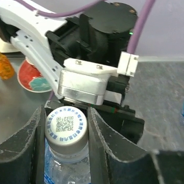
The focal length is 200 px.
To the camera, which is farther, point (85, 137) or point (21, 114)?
point (21, 114)

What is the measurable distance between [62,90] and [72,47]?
14.7 centimetres

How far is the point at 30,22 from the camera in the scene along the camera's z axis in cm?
35.2

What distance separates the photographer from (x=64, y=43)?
0.314m

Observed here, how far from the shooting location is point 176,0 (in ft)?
2.027

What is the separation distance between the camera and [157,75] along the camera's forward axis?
0.696 metres

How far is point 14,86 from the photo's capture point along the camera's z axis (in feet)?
2.403

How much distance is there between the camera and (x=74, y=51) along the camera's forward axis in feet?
1.025

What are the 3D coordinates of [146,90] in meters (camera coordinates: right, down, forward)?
(0.171, -0.004, 0.664)

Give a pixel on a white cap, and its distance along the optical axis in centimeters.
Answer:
(67, 125), 12.0 centimeters

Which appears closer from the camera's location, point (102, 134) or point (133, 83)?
point (102, 134)

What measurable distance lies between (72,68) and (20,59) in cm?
70.0

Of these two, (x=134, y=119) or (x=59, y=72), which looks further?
(x=59, y=72)

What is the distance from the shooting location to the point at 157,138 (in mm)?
570

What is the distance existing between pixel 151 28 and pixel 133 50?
0.589 meters

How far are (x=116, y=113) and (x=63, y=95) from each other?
0.065 meters

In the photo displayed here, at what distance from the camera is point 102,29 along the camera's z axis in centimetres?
22.4

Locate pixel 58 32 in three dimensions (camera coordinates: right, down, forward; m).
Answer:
(-0.056, -0.100, 0.333)
